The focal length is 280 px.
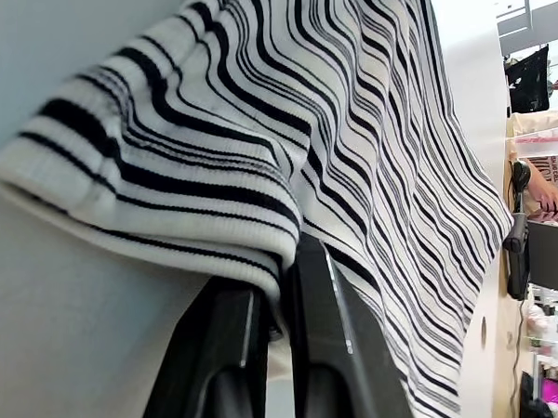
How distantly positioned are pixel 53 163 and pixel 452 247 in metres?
0.256

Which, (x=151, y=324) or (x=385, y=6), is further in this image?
(x=385, y=6)

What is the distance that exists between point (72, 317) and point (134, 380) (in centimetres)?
2.4

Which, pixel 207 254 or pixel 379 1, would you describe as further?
pixel 379 1

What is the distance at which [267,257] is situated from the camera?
68 mm

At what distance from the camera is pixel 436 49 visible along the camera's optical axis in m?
0.210

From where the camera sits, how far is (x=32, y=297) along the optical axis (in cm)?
6.3

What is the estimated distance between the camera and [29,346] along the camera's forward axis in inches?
2.45

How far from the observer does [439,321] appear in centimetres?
20.0

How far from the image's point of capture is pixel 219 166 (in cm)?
7.4

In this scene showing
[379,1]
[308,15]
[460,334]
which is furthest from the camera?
[460,334]

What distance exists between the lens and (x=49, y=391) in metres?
0.064

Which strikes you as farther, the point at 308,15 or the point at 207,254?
the point at 308,15

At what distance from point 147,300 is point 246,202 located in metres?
0.036

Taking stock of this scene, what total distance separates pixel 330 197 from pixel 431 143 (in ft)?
0.493

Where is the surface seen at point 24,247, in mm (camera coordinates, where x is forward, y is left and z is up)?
(63, 57, -9)

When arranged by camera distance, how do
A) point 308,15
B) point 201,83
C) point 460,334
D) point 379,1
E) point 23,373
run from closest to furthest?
point 23,373
point 201,83
point 308,15
point 379,1
point 460,334

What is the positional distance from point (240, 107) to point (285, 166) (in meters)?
0.023

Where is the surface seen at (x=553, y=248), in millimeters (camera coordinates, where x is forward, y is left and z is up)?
(799, -794, -114)

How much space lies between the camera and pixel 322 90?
0.110 meters

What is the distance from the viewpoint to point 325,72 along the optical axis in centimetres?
11.2

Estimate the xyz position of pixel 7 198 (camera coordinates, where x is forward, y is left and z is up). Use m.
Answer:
(0.062, 0.060, 0.002)

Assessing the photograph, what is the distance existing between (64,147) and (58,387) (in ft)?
0.186
